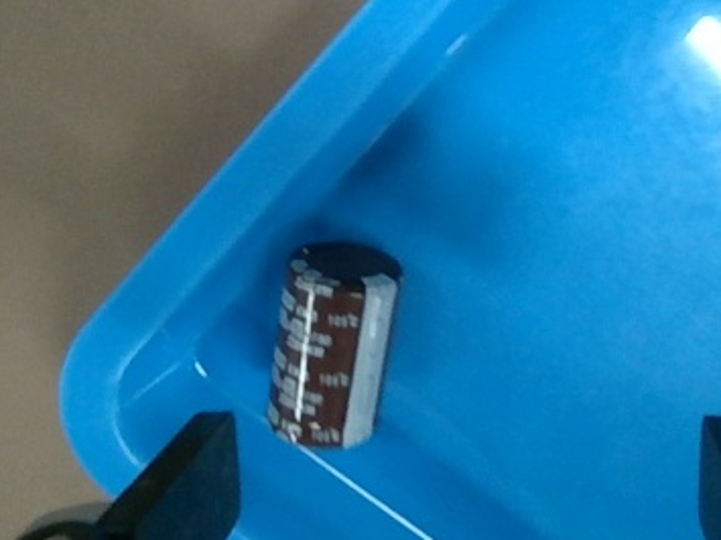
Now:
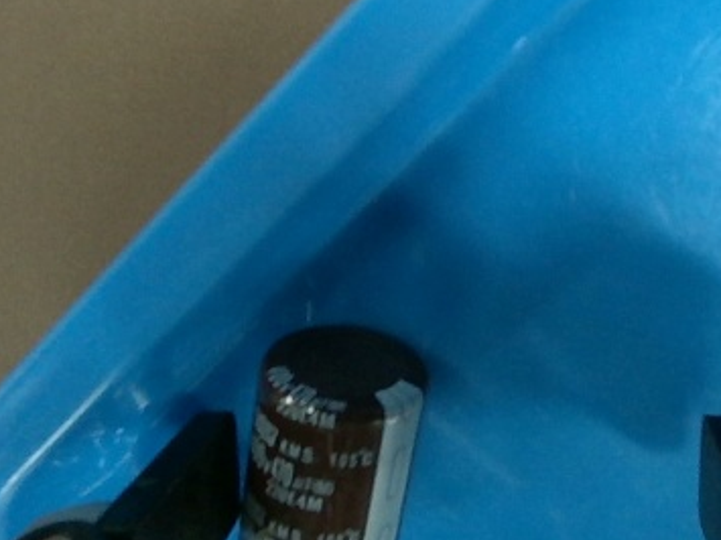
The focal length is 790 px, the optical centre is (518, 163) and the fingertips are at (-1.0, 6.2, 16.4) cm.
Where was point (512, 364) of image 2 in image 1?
[463, 260]
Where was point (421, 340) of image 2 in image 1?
[396, 247]
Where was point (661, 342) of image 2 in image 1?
[570, 239]
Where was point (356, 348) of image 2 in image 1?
[349, 252]
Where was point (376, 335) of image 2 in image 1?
[364, 247]
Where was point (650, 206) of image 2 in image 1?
[559, 146]
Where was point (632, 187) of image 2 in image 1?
[546, 133]
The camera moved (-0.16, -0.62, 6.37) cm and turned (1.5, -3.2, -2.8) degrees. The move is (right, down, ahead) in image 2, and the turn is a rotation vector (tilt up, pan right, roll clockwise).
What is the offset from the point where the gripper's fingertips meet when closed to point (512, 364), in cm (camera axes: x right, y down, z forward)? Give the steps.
In image 1: (463, 260)
Lens distortion: small
With the camera's turn undone = (463, 260) rotated by (-1.5, 3.2, 2.8) degrees = (502, 279)
Parallax in y = 279 - 364 = -85 px
Pixels from centre = 279 - 163 = 116 px
Depth = (focal length × move down - pixels from centre × move ahead) / parallax = (790 × (-0.62) - 116 × 6.37) / (-85) = (-489.8 - 738.92) / (-85) = -1228.72 / (-85) = 14.5 cm
Right of the camera = (x - centre x) × depth / focal length = (512 - 518) × 14.5 / 790 = -0.1 cm
Down from the camera = (y - centre y) × depth / focal length = (364 - 163) × 14.5 / 790 = 3.7 cm
From the fingertips = (right, down, depth) - fingertips = (-0.1, 3.7, 14.5) - (-1.0, 6.2, 16.4) = (0.9, -2.5, -1.9) cm
Would closing now pinch that exact spot? no
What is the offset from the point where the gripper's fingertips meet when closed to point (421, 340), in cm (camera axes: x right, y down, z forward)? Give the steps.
In image 1: (396, 247)
Lens distortion: small
With the camera's turn undone = (396, 247) rotated by (-1.5, 3.2, 2.8) degrees = (436, 262)
Parallax in y = 262 - 340 = -78 px
Pixels from centre = 262 - 163 = 99 px
Depth = (focal length × move down - pixels from centre × move ahead) / parallax = (790 × (-0.62) - 99 × 6.37) / (-78) = (-489.8 - 630.63) / (-78) = -1120.43 / (-78) = 14.4 cm
Right of the camera = (x - centre x) × depth / focal length = (421 - 518) × 14.4 / 790 = -1.8 cm
Down from the camera = (y - centre y) × depth / focal length = (340 - 163) × 14.4 / 790 = 3.2 cm
From the fingertips = (right, down, depth) - fingertips = (-1.8, 3.2, 14.4) - (-1.0, 6.2, 16.4) = (-0.8, -3.0, -2.0) cm
Would closing now pinch that exact spot? no
